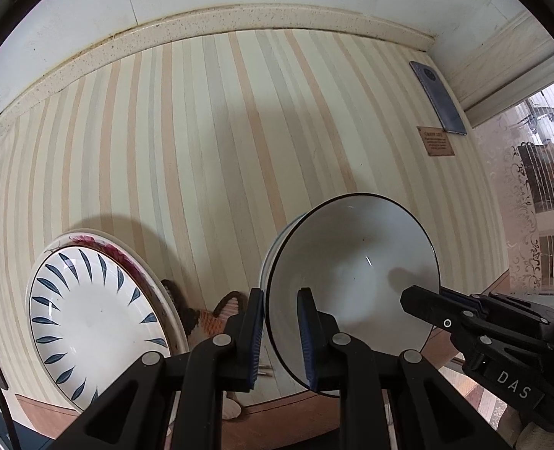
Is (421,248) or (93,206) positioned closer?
(421,248)

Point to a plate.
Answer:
(98, 317)

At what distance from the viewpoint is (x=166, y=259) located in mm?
208

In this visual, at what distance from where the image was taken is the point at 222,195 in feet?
0.742

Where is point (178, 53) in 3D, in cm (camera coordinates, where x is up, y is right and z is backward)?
(24.2, -13.8, -24.3)

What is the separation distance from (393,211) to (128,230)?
0.770ft

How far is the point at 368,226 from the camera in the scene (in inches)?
5.74

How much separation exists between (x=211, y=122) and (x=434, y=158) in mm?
314

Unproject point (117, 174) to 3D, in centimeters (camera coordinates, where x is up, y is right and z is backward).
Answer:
(5.7, -17.5, -21.0)

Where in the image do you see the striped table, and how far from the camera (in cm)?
(201,145), 23.0 cm

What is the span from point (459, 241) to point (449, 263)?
1.65 inches

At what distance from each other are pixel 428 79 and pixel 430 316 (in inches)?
17.30

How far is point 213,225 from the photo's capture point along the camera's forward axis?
0.220 meters

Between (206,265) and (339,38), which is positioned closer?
(206,265)

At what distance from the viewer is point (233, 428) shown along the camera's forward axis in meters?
0.187

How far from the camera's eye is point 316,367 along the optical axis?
2.61 inches

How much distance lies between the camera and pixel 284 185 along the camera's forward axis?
0.238 meters

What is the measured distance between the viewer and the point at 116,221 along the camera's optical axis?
203 millimetres

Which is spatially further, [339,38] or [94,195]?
[339,38]
